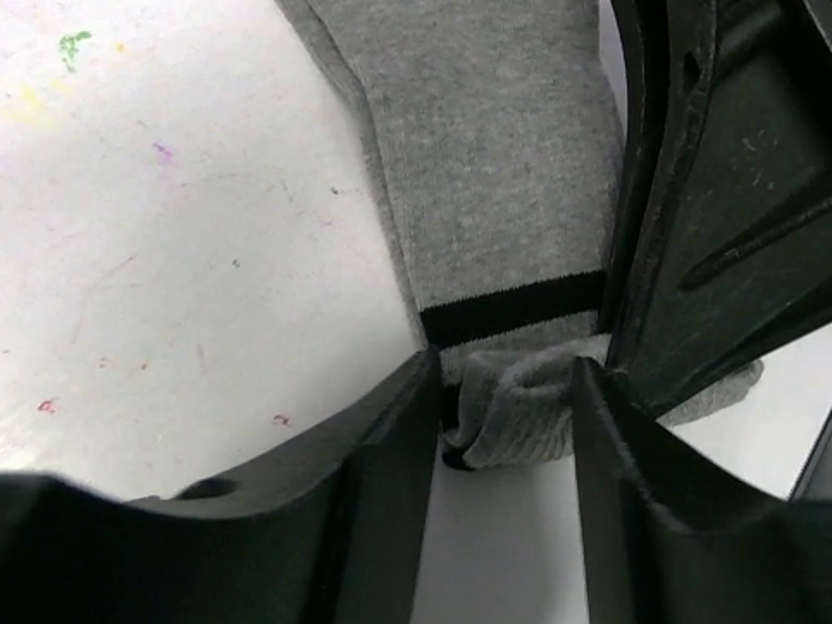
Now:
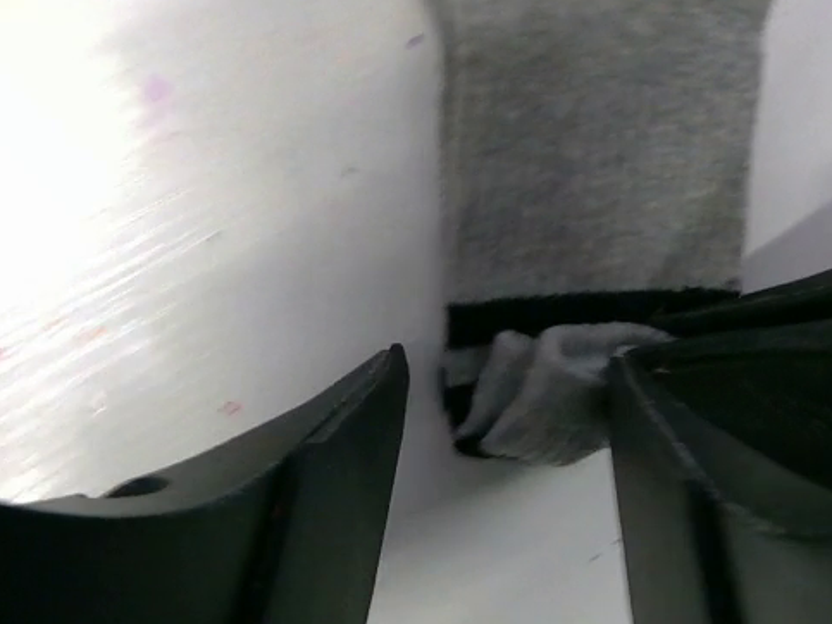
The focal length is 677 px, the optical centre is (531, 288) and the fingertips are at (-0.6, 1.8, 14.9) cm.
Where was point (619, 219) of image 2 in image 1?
[542, 217]
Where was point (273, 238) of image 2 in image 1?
[280, 258]
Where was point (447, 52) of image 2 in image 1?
[362, 98]
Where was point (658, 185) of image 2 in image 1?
[566, 185]
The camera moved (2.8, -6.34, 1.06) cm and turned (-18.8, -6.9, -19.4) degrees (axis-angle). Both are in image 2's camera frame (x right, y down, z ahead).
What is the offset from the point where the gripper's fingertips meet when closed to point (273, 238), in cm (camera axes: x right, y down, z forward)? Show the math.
In image 1: (280, 258)
Lens distortion: small
With the camera's turn undone = (280, 258) rotated by (18.8, 6.9, 19.4) degrees = (414, -42)
Disparity in y = -42 - 238 = -280 px
Pixels from centre = -42 - 288 = -330 px
Depth = (focal length * move down - pixels from centre * move ahead) / disparity = (677 * (-6.34) - (-330) * 1.06) / (-280) = (-4292.18 - (-349.8)) / (-280) = -3942.38 / (-280) = 14.1 cm
Right of the camera = (x - centre x) * depth / focal length = (273 - 531) * 14.1 / 677 = -5.4 cm
Down from the camera = (y - centre y) * depth / focal length = (238 - 288) * 14.1 / 677 = -1.0 cm
From the fingertips = (right, down, depth) - fingertips = (-5.4, -1.0, 14.1) - (-0.6, 1.8, 14.9) = (-4.8, -2.8, -0.8) cm
Between the fingers? no
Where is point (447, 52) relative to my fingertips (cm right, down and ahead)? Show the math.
In image 1: (362, 98)
Lens distortion: small
With the camera's turn undone = (362, 98) rotated by (18.8, 6.9, 19.4) degrees = (548, -208)
Disparity in y = -208 - 52 = -260 px
Pixels from centre = -208 - 288 = -496 px
Depth = (focal length * move down - pixels from centre * move ahead) / disparity = (677 * (-6.34) - (-496) * 1.06) / (-260) = (-4292.18 - (-525.76)) / (-260) = -3766.42 / (-260) = 14.5 cm
Right of the camera = (x - centre x) * depth / focal length = (447 - 531) * 14.5 / 677 = -1.8 cm
Down from the camera = (y - centre y) * depth / focal length = (52 - 288) * 14.5 / 677 = -5.1 cm
From the fingertips = (right, down, depth) - fingertips = (-1.8, -5.1, 14.5) - (-0.6, 1.8, 14.9) = (-1.2, -6.9, -0.4) cm
Between the fingers? no
